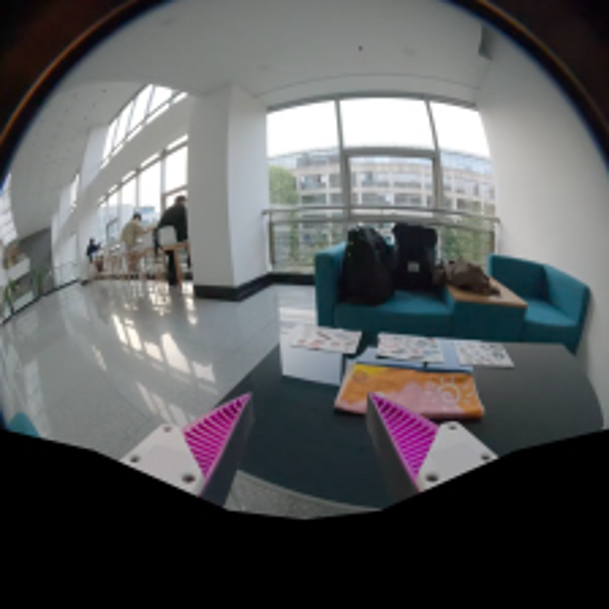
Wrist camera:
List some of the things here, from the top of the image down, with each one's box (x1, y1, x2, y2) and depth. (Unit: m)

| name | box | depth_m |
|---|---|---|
| black backpack | [392, 223, 438, 291] | 1.361 |
| black backpack | [340, 226, 394, 304] | 1.113 |
| wooden chair | [158, 226, 188, 285] | 2.894 |
| wooden chair | [139, 231, 166, 288] | 3.806 |
| brown bag | [438, 261, 500, 296] | 0.969 |
| sticker sheet | [291, 326, 362, 353] | 0.794 |
| sticker sheet | [378, 334, 443, 362] | 0.699 |
| sticker sheet | [454, 340, 514, 367] | 0.617 |
| blue folder | [353, 340, 473, 372] | 0.581 |

